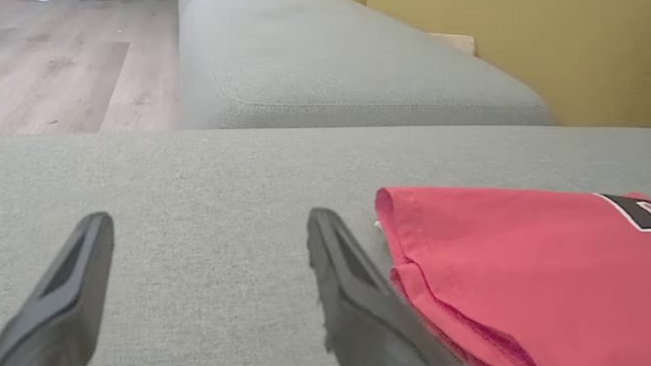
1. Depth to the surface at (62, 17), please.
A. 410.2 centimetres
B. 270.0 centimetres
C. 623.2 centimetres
B
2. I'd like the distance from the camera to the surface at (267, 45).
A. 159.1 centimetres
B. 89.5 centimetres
B
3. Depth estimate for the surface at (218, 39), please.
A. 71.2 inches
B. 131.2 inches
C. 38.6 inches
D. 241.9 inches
C
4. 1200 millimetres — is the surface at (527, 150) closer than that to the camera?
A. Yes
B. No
A
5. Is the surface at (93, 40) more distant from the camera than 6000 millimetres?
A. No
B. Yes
A
